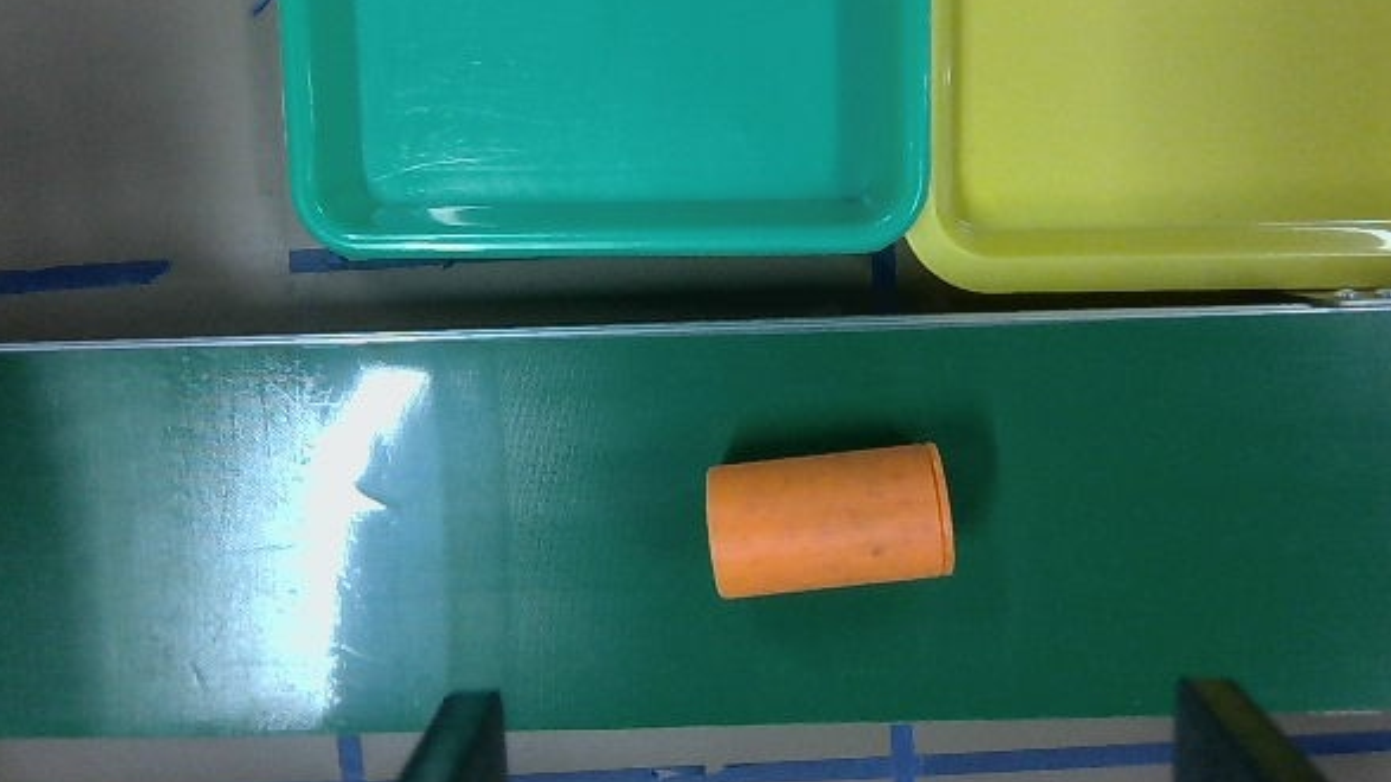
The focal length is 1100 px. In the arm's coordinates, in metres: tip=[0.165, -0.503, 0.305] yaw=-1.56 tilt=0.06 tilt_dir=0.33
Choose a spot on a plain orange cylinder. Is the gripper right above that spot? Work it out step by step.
Plain orange cylinder: pixel (837, 520)
Spot straight below the gripper: (799, 436)
Error right in the image: about 0.012 m
Error up in the image: about -0.025 m
Image right, in the arm's axes = (cos(yaw), sin(yaw)) = (cos(-1.56), sin(-1.56)) = (0.011, -1.000)
Image up, in the arm's axes = (-sin(yaw), cos(yaw)) = (1.000, 0.011)
Move = error right * image right + error up * image up = 0.012 * (0.011, -1.000) + (-0.025) * (1.000, 0.011) = (-0.025, -0.012) m
Goal = tip + move = (0.165, -0.503) + (-0.025, -0.012) = (0.140, -0.515) m
Distance to move = sqrt((-0.025)^2 + (-0.012)^2) = 0.028 m
Lined up (within 0.02 m)? 0.028 >= 0.02, so no
